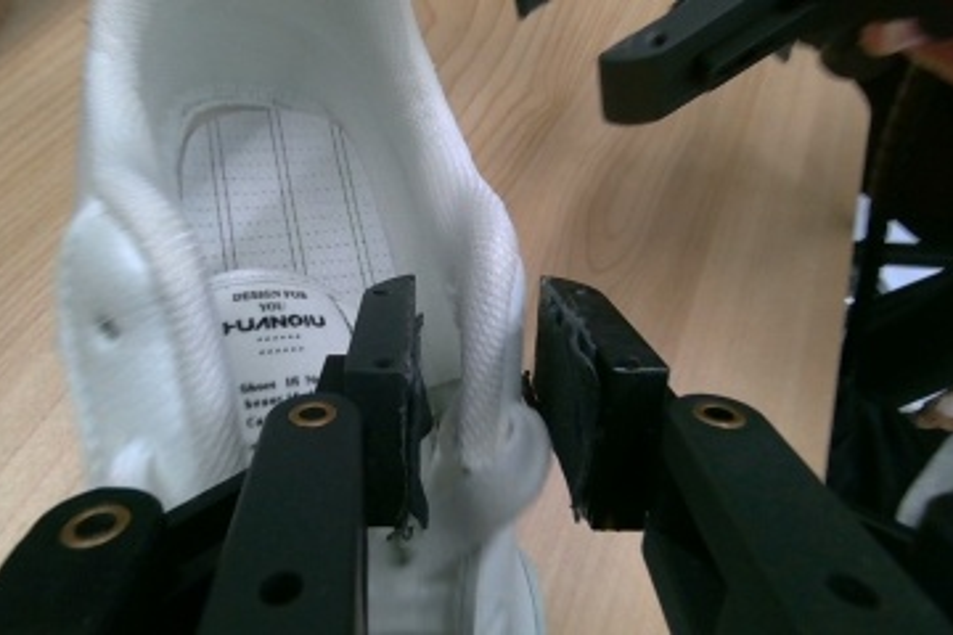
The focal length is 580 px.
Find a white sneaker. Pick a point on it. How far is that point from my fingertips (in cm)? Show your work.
Where the fingertips would meet: pixel (472, 327), depth ≈ 11.2 cm
White sneaker: pixel (281, 186), depth ≈ 16.4 cm
Ahead = object depth − fingertip depth = 16.4 − 11.2 = 5.2 cm
Right of the fingertips ≈ -5.0 cm
Down from the fingertips ≈ -3.9 cm
Straight-line distance = √(ahead² + right² + down²) = √(5.2² + (-5.0)² + (-3.9)²) = 8.2 cm
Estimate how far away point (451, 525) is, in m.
0.09
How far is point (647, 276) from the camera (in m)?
0.24
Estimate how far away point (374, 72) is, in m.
0.14
